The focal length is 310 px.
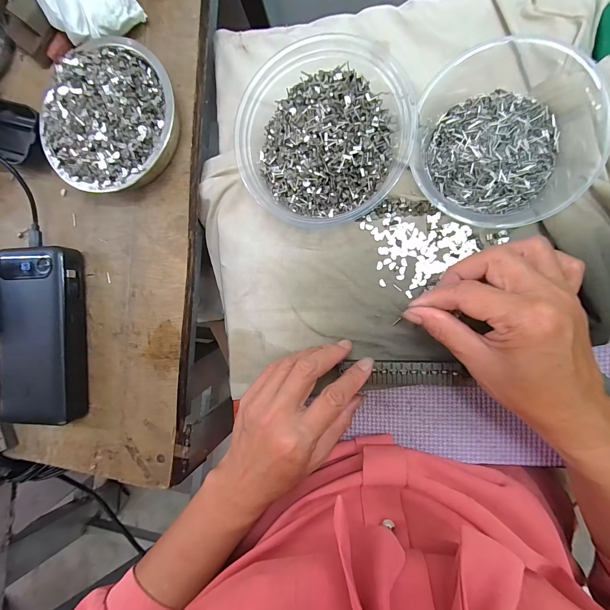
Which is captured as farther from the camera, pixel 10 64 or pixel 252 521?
pixel 10 64

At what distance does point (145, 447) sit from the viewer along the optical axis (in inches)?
10.81

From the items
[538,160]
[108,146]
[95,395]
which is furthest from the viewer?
[95,395]

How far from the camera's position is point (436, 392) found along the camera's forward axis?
25.6cm

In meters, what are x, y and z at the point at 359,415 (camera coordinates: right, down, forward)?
(0.048, 0.096, 0.268)

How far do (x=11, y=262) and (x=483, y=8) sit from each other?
17.81 inches

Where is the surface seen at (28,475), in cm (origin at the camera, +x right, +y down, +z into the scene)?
(-29.1, 18.0, 32.4)

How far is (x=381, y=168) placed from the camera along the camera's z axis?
0.242 m

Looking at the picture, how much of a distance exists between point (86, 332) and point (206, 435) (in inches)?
6.05

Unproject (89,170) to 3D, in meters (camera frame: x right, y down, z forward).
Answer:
(-0.177, -0.111, 0.254)

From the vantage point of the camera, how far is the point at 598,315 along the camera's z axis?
0.213 metres

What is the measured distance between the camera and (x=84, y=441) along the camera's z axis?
0.934 ft

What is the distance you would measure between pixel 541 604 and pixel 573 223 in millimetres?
232

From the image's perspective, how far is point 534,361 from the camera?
6.53 inches

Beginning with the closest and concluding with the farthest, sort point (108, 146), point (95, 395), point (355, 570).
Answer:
point (355, 570), point (108, 146), point (95, 395)

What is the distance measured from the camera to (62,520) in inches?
33.72

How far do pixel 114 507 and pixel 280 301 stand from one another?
1266 mm

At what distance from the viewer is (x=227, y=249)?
29.8 cm

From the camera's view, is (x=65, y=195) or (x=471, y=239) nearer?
(x=471, y=239)

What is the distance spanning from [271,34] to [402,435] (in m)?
0.390

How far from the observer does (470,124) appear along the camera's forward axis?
234 mm

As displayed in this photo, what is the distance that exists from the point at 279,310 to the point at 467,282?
0.153 m

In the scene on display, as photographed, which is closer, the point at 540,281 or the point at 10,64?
the point at 540,281
